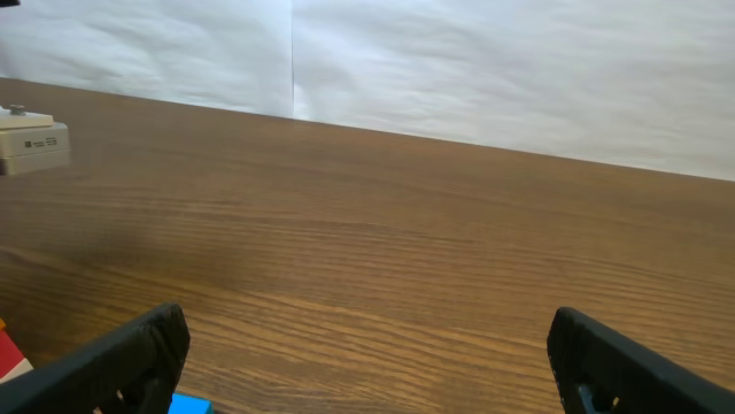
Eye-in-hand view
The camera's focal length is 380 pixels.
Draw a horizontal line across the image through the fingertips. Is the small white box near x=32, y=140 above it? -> yes
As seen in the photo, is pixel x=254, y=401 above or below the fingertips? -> below
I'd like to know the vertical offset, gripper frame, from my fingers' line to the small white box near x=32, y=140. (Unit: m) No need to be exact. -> 0.01 metres up
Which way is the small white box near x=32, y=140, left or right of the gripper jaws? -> left
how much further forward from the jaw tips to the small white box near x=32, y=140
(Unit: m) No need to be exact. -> ~0.12 metres
